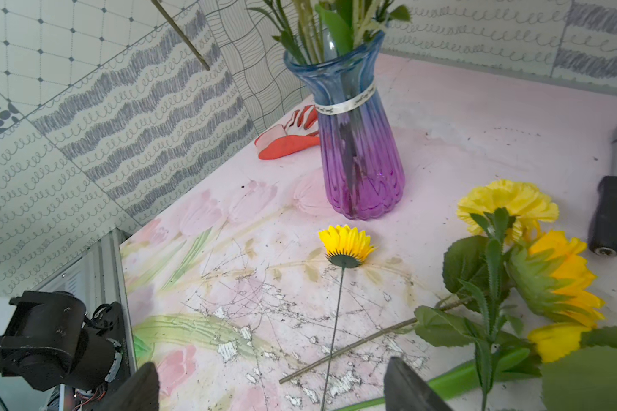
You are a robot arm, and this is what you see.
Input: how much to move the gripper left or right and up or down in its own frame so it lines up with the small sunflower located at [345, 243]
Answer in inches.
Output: Right 3.6 in, down 3.6 in
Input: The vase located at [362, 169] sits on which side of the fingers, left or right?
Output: Right
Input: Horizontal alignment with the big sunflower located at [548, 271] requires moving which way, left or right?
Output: Right
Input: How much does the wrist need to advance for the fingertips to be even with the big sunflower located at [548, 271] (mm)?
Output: Roughly 126 mm
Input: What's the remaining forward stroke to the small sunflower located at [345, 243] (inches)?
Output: Roughly 8.9 in
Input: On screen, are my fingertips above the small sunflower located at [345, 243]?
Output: No
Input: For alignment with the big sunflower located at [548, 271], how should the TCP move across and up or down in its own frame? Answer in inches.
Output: Right 9.0 in, down 2.1 in
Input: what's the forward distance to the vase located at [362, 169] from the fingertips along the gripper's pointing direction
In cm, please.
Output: Roughly 25.7 cm
